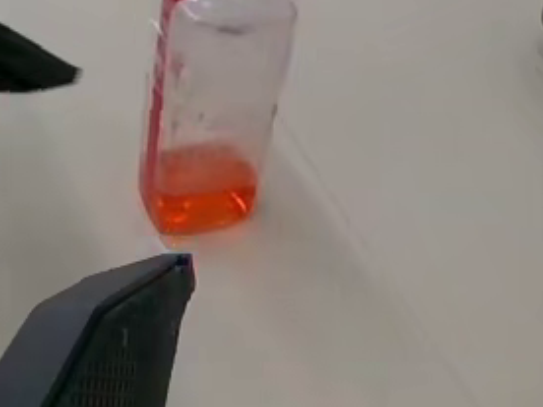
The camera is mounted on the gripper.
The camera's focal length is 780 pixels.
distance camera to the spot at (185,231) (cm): 41
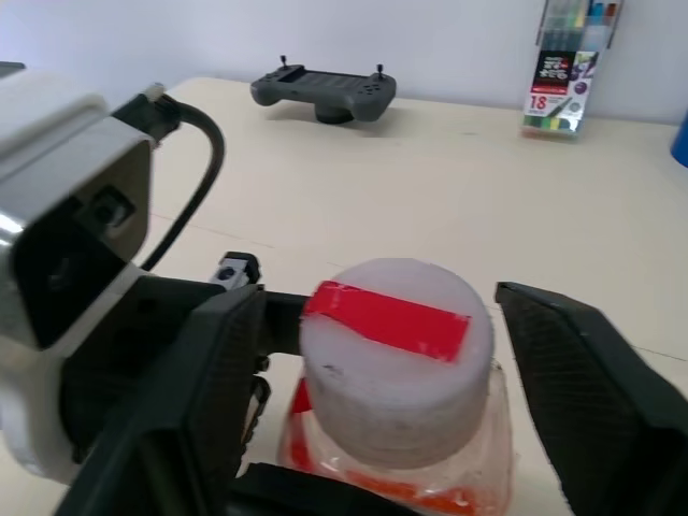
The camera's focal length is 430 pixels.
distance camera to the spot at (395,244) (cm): 40
